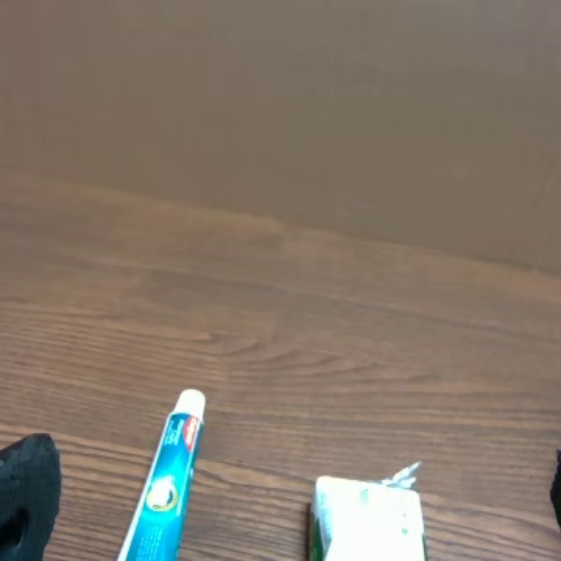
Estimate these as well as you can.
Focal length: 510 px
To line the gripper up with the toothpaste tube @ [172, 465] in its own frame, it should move 7.3 centimeters to the left and 13.3 centimeters down.
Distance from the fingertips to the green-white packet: 17.5 centimeters.
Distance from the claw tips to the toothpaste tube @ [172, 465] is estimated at 19.7 centimeters.
